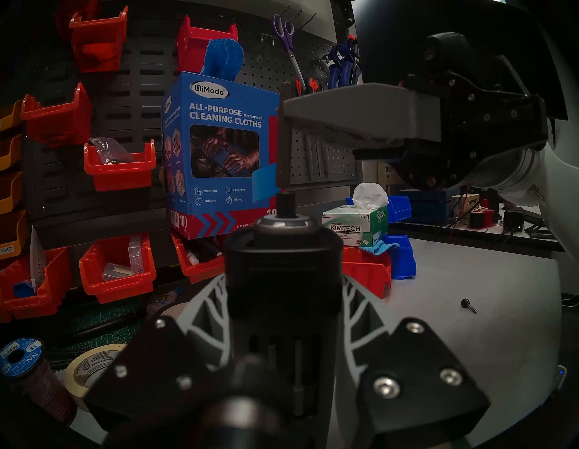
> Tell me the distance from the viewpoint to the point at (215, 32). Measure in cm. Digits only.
35.4
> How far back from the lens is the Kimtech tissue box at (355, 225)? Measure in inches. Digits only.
18.5
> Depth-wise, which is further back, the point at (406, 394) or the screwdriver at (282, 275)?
screwdriver at (282, 275)
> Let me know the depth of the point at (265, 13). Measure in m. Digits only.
0.640
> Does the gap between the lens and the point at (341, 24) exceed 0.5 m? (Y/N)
Y.
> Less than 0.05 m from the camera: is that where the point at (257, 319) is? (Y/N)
N.
